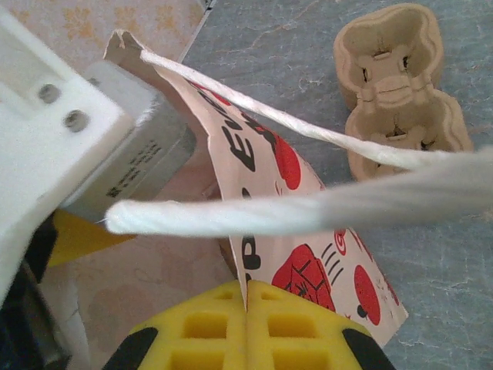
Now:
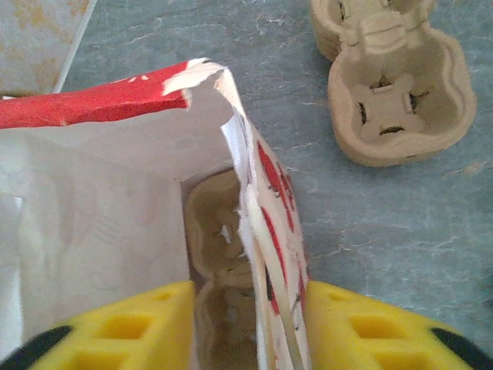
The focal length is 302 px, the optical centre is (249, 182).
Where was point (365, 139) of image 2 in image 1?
[377, 177]
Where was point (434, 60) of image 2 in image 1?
[437, 114]
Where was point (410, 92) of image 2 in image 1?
[422, 141]
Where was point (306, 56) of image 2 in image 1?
[338, 110]
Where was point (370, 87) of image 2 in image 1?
[386, 135]
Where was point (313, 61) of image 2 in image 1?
[343, 114]
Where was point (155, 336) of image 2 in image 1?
on the gripper
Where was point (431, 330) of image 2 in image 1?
on the gripper
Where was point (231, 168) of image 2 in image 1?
hidden
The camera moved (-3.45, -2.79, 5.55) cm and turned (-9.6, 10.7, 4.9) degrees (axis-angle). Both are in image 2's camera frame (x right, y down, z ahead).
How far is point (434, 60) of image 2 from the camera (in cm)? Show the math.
In image 1: (437, 114)
Lens distortion: small
Without the rotation = (437, 114) rotated by (9.6, -10.7, -4.9) degrees = (366, 54)
Disparity in x = 366 - 434 = -68 px
Pixels from centre = 366 - 249 = 117 px
Depth = (focal length * move right - pixels from centre * move ahead) / disparity = (302 * (-3.45) - 117 * 5.55) / (-68) = (-1041.9 - 649.35) / (-68) = -1691.25 / (-68) = 24.9 cm
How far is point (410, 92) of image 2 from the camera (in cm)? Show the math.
In image 1: (422, 141)
Lens distortion: small
Without the rotation = (422, 141) rotated by (9.6, -10.7, -4.9) degrees = (353, 81)
Disparity in x = 353 - 410 = -57 px
Pixels from centre = 353 - 249 = 104 px
Depth = (focal length * move right - pixels from centre * move ahead) / disparity = (302 * (-3.45) - 104 * 5.55) / (-57) = (-1041.9 - 577.2) / (-57) = -1619.1 / (-57) = 28.4 cm
